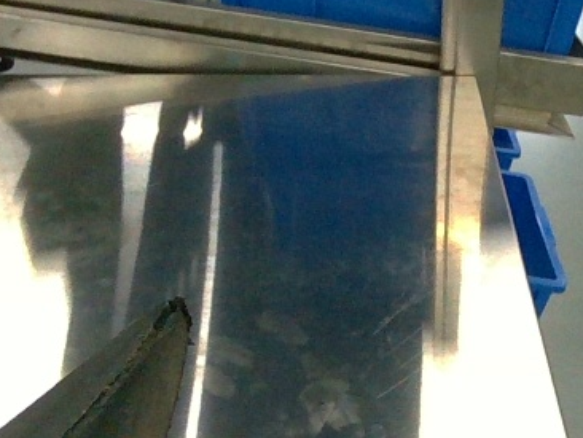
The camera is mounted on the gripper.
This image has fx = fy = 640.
Q: Estimate the camera's range to pixel (158, 411).
A: 0.098 metres
Q: Pixel (397, 298) is how far from pixel (83, 349)?
A: 0.190 metres
Q: Could you check which is nearer to the camera, pixel (273, 384) or pixel (158, 287)?
A: pixel (273, 384)
Q: Which of these two is further from the camera: pixel (54, 67), pixel (397, 298)?
A: pixel (54, 67)
Q: distance camera pixel (83, 349)
A: 0.399 metres
